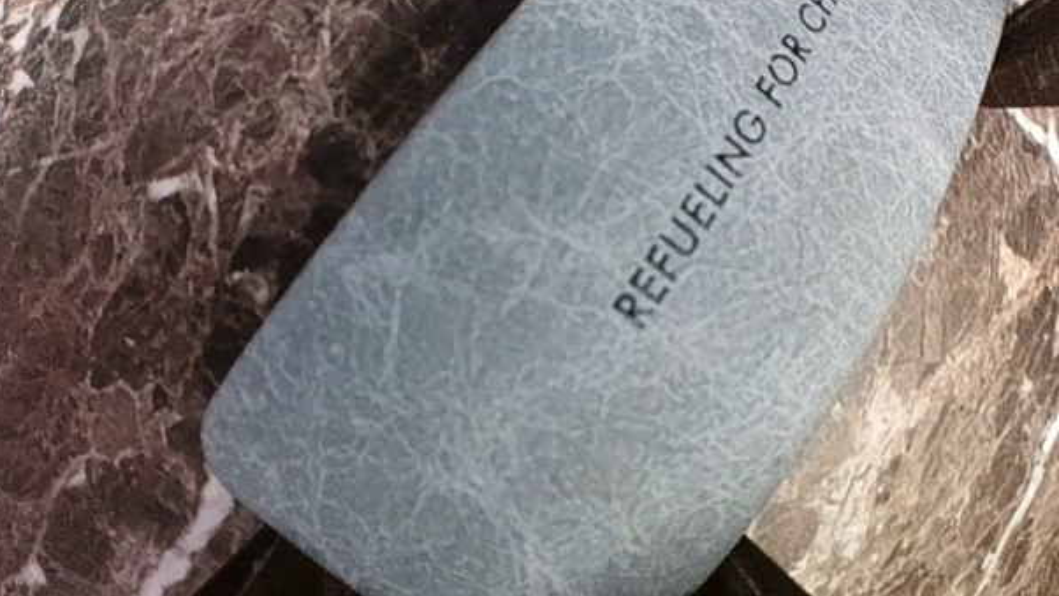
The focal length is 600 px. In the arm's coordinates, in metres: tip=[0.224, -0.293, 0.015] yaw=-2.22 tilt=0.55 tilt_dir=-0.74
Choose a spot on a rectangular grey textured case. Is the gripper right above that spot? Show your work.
Rectangular grey textured case: pixel (560, 356)
Spot straight below the gripper: (495, 538)
Error right in the image ≈ 0.005 m
Error up in the image ≈ 0.034 m
Image right, in the arm's axes = (cos(yaw), sin(yaw)) = (cos(-2.22), sin(-2.22)) = (-0.605, -0.797)
Image up, in the arm's axes = (-sin(yaw), cos(yaw)) = (0.797, -0.605)
Move = error right * image right + error up * image up = 0.005 * (-0.605, -0.797) + 0.034 * (0.797, -0.605) = (0.024, -0.025) m
New position = tip + move = (0.224, -0.293) + (0.024, -0.025) = (0.248, -0.318) m
Distance to move = sqrt(0.024^2 + (-0.025)^2) = 0.035 m
Lined up (within 0.02 m)? 0.035 >= 0.02, so no
